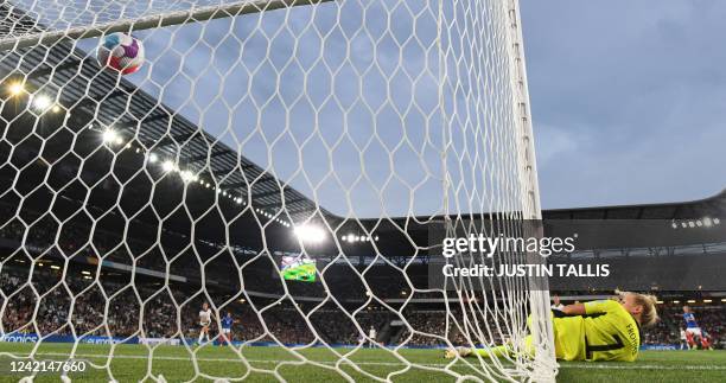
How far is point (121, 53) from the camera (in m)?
3.330
